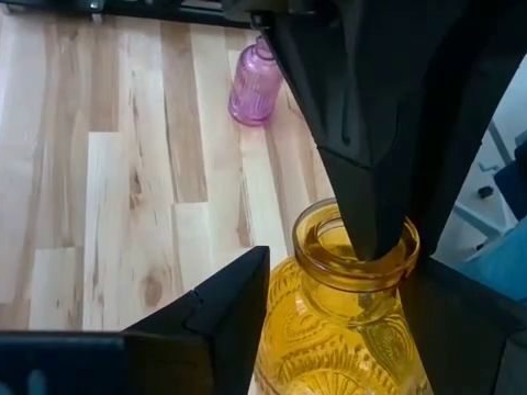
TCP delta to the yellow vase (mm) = left by 1 / down by 21 / back by 14
